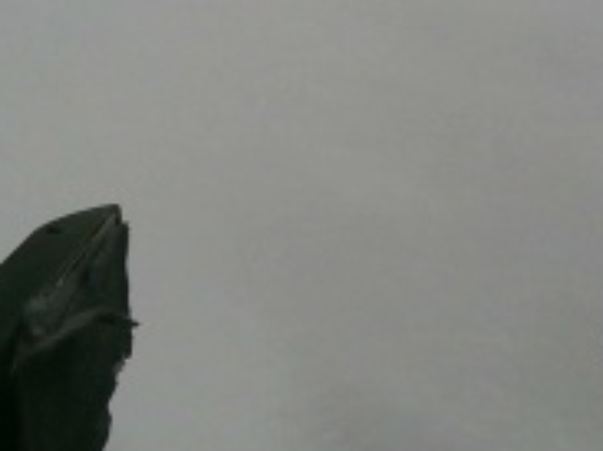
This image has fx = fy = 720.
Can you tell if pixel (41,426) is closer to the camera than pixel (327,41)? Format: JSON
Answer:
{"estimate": true}
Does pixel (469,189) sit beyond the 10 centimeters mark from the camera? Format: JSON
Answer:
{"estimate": true}
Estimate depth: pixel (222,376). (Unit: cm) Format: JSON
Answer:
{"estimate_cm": 19.2}
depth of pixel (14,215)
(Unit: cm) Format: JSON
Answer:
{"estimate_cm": 23.0}
